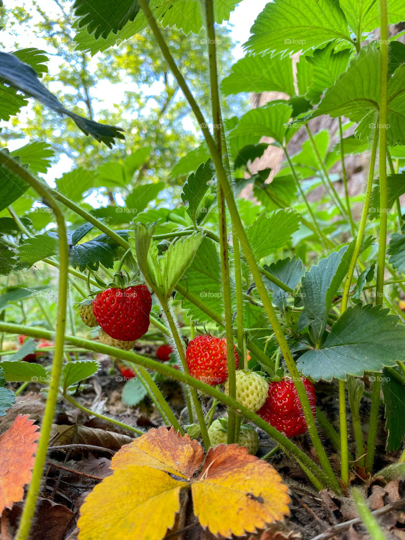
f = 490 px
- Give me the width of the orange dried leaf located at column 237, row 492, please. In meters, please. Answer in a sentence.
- The width across the orange dried leaf located at column 237, row 492 works out to 0.029 m.
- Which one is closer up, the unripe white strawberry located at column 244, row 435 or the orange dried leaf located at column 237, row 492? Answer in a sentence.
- For the unripe white strawberry located at column 244, row 435 versus the orange dried leaf located at column 237, row 492, closer to the camera is the orange dried leaf.
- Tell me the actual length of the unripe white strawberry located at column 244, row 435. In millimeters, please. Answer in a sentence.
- The actual length of the unripe white strawberry located at column 244, row 435 is close to 21 mm.
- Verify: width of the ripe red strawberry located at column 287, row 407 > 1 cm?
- yep
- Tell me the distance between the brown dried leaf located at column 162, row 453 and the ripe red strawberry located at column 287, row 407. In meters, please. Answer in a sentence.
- Going straight from the brown dried leaf located at column 162, row 453 to the ripe red strawberry located at column 287, row 407 covers 0.051 m.
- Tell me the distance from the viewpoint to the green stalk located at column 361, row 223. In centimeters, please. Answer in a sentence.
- The green stalk located at column 361, row 223 sits 19.2 cm from the camera.
